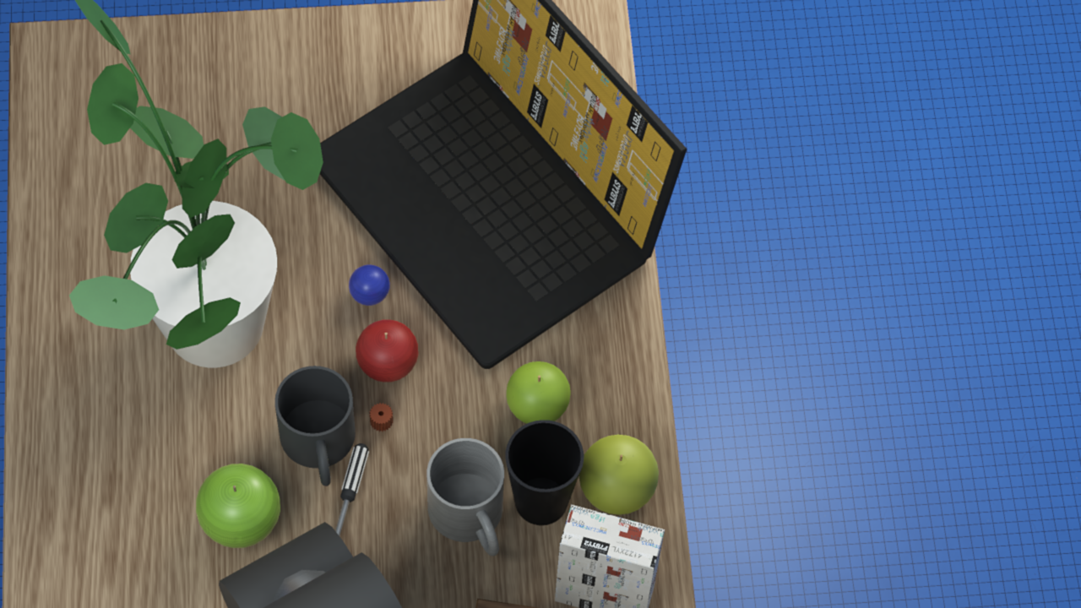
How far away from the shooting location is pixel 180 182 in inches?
96.95

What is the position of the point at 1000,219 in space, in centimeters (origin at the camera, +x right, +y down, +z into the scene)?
(63.5, -11.7, 362.5)

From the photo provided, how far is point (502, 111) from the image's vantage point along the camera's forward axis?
9.336ft

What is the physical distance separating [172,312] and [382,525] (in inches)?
11.77

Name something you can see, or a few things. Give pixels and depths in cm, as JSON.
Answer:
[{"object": "cup", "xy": [543, 469], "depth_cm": 264.6}]

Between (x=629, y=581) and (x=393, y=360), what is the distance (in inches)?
13.83

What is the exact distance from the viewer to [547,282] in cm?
275.1

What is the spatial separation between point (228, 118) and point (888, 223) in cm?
112.7

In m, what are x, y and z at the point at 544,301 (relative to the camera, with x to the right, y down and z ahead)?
(0.004, -0.002, 2.742)

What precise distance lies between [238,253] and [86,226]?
241 millimetres

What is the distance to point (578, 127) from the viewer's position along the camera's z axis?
2.749 m

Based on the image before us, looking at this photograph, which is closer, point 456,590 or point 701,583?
point 456,590

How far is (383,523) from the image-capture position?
8.652 feet

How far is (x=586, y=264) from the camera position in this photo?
2.762m

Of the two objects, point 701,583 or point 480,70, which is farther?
point 701,583

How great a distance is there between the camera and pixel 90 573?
260.4cm

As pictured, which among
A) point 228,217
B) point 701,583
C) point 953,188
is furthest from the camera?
point 953,188

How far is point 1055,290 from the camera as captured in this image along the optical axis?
11.734 feet
